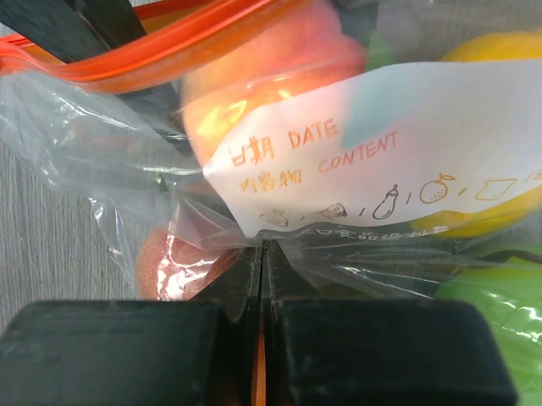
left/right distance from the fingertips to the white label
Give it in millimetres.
right 36 millimeters
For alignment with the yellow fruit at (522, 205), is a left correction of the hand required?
no
